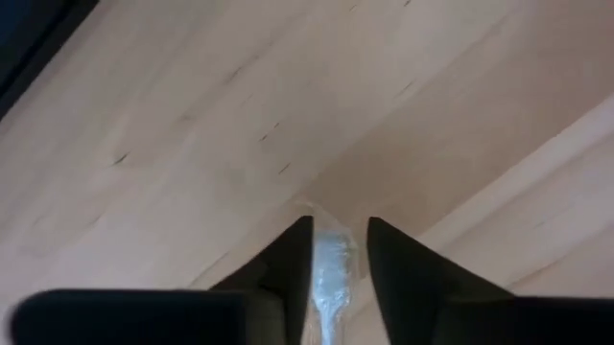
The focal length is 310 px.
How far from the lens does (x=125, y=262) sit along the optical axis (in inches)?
5.16

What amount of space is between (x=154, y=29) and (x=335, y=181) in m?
0.084

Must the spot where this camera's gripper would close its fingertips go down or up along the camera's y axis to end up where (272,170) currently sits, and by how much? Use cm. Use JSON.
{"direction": "up", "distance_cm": 2.1}

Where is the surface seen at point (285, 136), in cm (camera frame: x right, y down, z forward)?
(-0.9, -1.5, 11.6)

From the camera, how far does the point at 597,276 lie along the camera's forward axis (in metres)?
0.127

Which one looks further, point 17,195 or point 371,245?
point 17,195

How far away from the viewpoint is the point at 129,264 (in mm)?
131

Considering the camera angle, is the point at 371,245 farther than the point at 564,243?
No

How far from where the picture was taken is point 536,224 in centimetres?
12.2

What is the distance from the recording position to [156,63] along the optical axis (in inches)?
4.36

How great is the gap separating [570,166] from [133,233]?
0.569 feet

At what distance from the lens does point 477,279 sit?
0.064 metres

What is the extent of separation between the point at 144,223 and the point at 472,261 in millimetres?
135

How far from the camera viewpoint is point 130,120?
116mm

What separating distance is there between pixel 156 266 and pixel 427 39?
0.454 feet

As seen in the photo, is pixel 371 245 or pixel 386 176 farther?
pixel 386 176

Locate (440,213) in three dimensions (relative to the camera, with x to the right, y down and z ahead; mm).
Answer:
(51, 15, 122)

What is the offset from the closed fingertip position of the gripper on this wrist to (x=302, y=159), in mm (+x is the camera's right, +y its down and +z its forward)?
(-13, -25, 8)

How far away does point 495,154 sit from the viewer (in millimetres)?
115

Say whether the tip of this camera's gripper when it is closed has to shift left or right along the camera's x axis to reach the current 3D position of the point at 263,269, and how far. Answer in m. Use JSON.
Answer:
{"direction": "left", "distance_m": 0.020}

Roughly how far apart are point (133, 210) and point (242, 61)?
74 mm

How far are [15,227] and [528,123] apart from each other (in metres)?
0.207

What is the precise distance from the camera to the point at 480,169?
0.117 meters

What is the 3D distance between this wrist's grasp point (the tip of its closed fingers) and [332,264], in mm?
20

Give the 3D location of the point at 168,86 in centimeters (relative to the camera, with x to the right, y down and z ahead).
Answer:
(-5.2, -3.2, 11.3)
